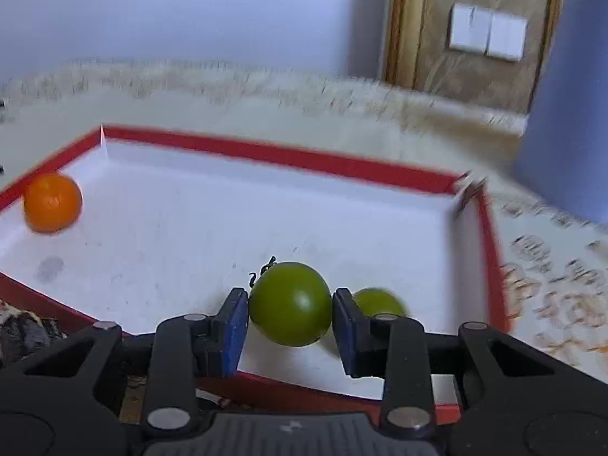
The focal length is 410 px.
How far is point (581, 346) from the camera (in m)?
0.184
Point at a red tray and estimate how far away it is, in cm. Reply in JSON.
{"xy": [294, 159], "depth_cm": 30.3}
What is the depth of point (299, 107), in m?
0.487
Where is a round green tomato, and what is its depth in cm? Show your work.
Position in the image: (291, 303)
Edges: (290, 261), (290, 347)
Apparent size = 347 - 261 = 86 px
Real size: about 3.0 cm
Distance = focal length * real size / apparent size = 410 * 3.0 / 86 = 14.3 cm
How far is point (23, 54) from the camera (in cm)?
96.1
